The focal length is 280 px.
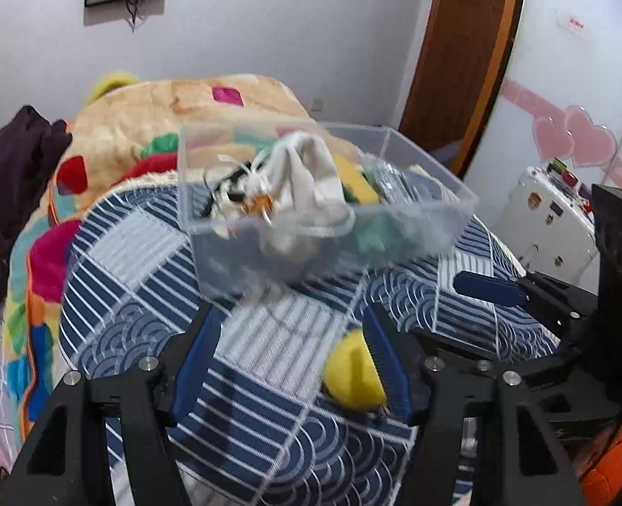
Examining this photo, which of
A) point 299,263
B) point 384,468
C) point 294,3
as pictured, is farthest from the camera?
point 294,3

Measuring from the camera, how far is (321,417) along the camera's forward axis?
15.3cm

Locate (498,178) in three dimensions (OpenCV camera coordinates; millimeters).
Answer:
(923, -343, 1112)

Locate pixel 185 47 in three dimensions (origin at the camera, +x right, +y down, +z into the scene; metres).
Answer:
(-0.628, -1.049, 1.044)

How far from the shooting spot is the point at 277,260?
0.621ft

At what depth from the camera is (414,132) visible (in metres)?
2.089

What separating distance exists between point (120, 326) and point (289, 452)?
5.46 inches

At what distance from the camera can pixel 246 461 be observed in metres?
0.124

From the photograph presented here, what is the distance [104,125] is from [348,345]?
0.709 m

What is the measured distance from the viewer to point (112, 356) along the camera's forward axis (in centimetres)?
14.3

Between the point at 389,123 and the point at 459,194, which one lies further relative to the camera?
the point at 389,123

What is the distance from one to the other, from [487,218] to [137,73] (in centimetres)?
194.3

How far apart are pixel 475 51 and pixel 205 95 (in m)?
1.877

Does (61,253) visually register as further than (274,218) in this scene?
Yes

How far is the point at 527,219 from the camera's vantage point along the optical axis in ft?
2.269

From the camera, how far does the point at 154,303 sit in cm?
17.8

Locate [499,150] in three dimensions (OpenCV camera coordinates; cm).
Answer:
(91.3, -46.8, 105.9)

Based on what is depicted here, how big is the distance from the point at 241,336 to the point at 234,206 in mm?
112

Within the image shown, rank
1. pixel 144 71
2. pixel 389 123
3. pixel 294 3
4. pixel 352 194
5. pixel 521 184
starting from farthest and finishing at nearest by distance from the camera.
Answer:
pixel 389 123 → pixel 294 3 → pixel 144 71 → pixel 521 184 → pixel 352 194

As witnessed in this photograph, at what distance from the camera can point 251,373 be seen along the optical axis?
165 millimetres

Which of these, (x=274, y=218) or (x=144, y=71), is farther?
(x=144, y=71)

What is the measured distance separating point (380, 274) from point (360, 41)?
197.3 centimetres

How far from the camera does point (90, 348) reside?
0.140 metres
